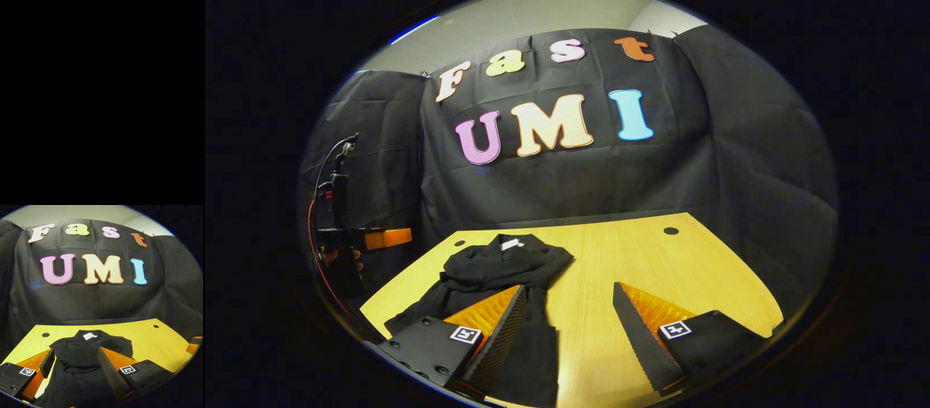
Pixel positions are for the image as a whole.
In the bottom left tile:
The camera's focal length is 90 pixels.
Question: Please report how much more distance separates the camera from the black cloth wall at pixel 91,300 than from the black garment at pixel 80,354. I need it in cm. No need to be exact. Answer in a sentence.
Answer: The depth of the black cloth wall at pixel 91,300 exceeds that of the black garment at pixel 80,354 by 42 cm.

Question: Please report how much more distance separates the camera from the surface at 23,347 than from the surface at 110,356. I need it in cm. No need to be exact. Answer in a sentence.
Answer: The depth of the surface at 23,347 exceeds that of the surface at 110,356 by 17 cm.

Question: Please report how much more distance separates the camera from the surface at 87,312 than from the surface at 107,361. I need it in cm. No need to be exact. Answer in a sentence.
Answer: The depth of the surface at 87,312 exceeds that of the surface at 107,361 by 67 cm.

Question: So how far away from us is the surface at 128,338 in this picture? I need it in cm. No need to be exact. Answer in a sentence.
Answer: Looking through the camera, the surface at 128,338 is about 49 cm away.

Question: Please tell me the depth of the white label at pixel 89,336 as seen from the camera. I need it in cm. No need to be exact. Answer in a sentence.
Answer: Along the camera's viewing axis, the white label at pixel 89,336 is 46 cm out.

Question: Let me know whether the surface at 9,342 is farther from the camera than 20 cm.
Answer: yes

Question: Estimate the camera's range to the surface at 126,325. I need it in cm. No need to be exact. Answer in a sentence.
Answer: The surface at 126,325 appears at a camera distance of 64 cm.

